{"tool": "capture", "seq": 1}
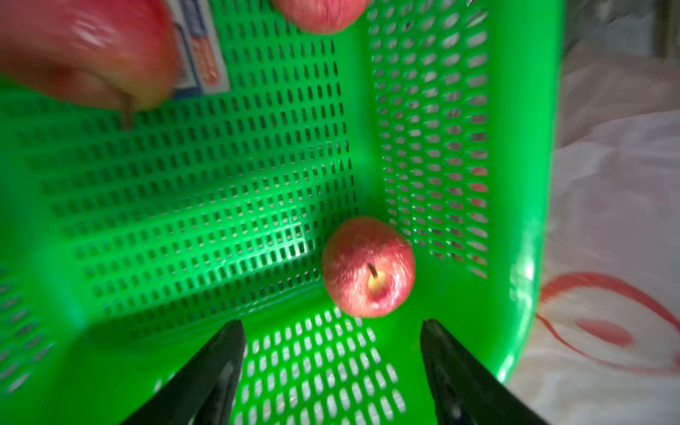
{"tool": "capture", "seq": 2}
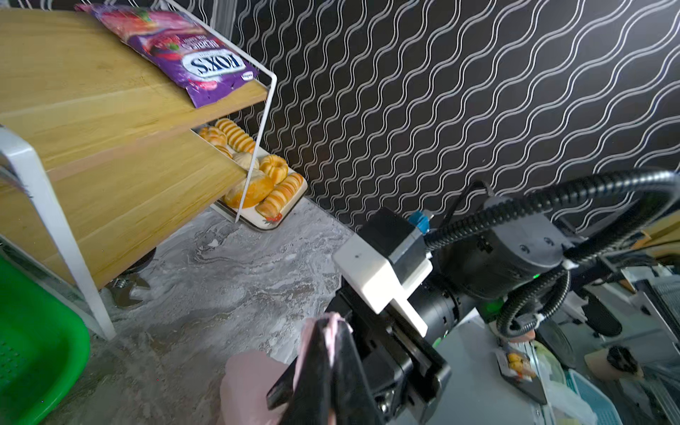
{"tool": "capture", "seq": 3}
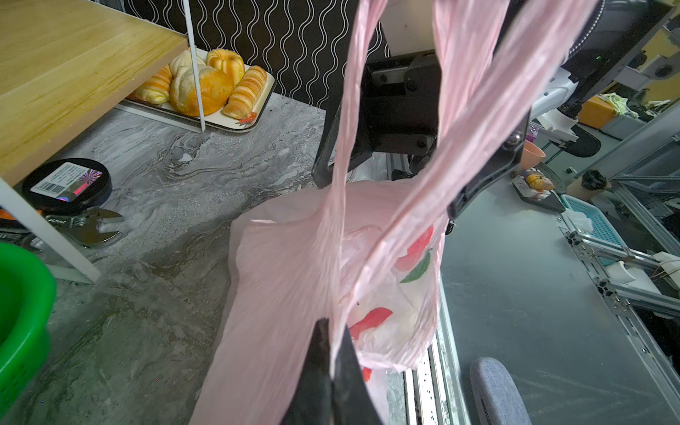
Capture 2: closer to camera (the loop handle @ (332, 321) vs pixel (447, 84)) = the loop handle @ (332, 321)
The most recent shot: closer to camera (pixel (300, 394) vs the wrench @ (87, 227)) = pixel (300, 394)
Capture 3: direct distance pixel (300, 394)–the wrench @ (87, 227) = 38.3 cm
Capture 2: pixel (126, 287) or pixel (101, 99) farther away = pixel (126, 287)
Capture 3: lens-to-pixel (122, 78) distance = 25.5 cm
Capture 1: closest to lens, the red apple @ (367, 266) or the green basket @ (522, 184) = the green basket
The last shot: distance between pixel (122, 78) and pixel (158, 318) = 25.2 cm
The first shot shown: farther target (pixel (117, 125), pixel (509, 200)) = pixel (117, 125)
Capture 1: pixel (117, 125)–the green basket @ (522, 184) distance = 20.0 cm
